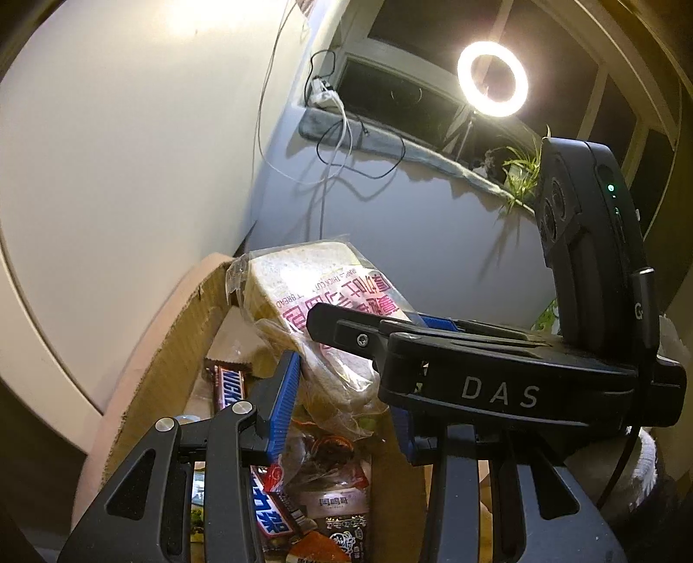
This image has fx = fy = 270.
Is the candy bar at (230, 386) nearer the camera than the bread at (303, 294), or is it the reverse?
=> The bread.
Distance from the candy bar at (230, 386) to the bread at (303, 294)?
=> About 9.9 centimeters.
How much distance separates the camera from point (487, 221)?
=> About 68.7 centimeters.
Is point (335, 269) nearer the camera than point (205, 374), or is it the reverse?
=> Point (335, 269).
Guess how far point (126, 214) is from the lens.
=> About 14.5 centimeters.
how far away is point (205, 374) from point (335, 269)
=> About 14.1 centimeters.
